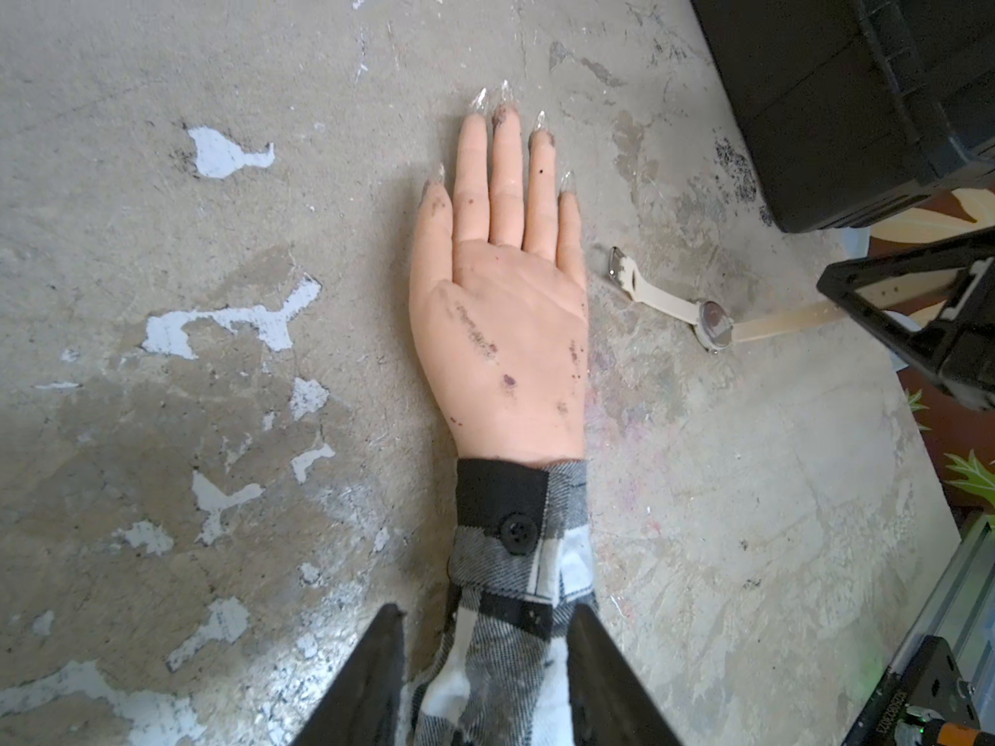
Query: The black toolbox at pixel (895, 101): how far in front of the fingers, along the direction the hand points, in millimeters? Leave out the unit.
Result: 278
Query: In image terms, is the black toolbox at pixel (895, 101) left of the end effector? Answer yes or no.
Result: no
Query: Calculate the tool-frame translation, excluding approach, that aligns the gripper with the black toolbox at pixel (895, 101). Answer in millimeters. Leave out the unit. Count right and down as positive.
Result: [273, -115]
